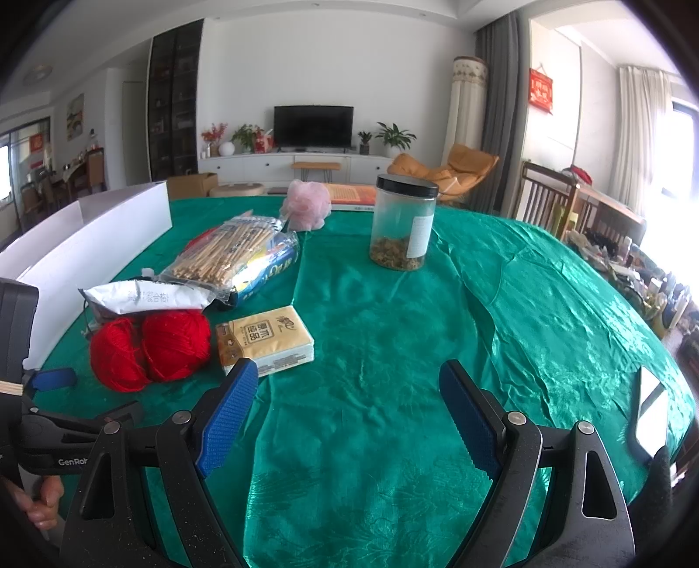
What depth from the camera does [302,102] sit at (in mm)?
2302

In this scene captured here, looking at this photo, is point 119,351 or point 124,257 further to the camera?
point 124,257

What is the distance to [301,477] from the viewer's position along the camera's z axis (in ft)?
0.435

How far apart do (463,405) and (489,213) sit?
2.624m

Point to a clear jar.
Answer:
[404,223]

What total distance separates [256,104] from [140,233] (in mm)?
2779

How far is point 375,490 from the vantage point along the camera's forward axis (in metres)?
0.128

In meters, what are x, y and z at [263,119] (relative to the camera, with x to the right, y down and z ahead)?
(-0.893, -1.837, 2.389)

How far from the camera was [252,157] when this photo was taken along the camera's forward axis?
2487mm

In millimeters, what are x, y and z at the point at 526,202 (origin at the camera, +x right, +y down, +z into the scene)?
(1563, -764, 1884)

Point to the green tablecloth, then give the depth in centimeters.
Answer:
(393, 350), 23.0 centimeters

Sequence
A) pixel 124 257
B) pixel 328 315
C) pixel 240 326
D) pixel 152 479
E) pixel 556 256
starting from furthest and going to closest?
1. pixel 556 256
2. pixel 124 257
3. pixel 328 315
4. pixel 240 326
5. pixel 152 479

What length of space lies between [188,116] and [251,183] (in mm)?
1204

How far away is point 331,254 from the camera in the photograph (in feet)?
1.220

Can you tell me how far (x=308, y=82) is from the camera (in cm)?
218.3

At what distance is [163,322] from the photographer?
0.164 meters

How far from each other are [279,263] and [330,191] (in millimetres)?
363

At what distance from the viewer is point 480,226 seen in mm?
546

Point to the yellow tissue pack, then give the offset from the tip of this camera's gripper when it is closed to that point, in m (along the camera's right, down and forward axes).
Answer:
(267, 345), offset (-0.060, 0.005, 0.063)

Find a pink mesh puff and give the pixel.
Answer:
(306, 210)

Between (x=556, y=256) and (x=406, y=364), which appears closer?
(x=406, y=364)
